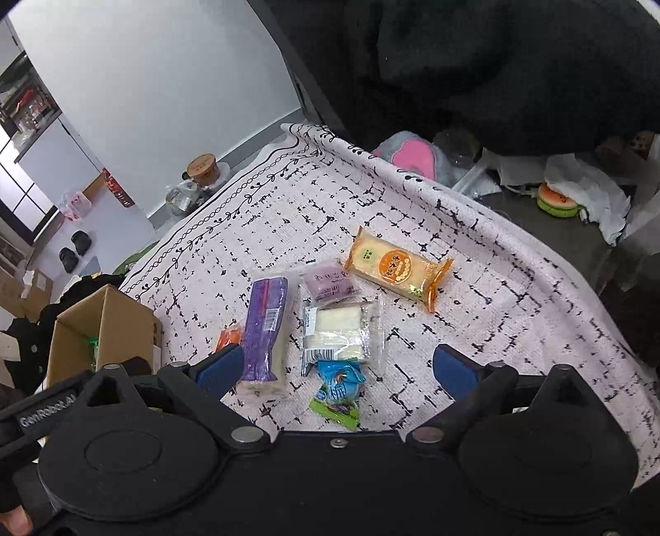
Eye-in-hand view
(1) If the camera pans right, will the box near (x=127, y=328) drift toward the middle of the frame?
Solution: no
(2) Scanning the photo from top to bottom, do you reach the purple packet near (x=328, y=283) before the blue packet near (x=335, y=403)?
Solution: yes
